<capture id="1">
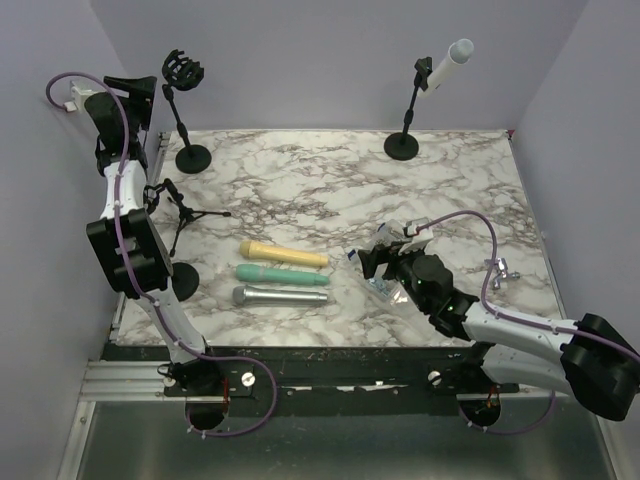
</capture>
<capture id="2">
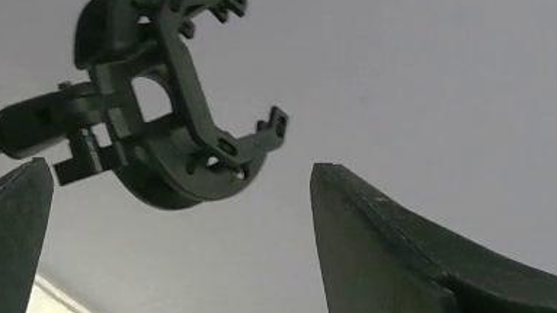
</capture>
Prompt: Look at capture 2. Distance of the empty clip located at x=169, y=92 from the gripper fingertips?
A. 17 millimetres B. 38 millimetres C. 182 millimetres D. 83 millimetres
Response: D.

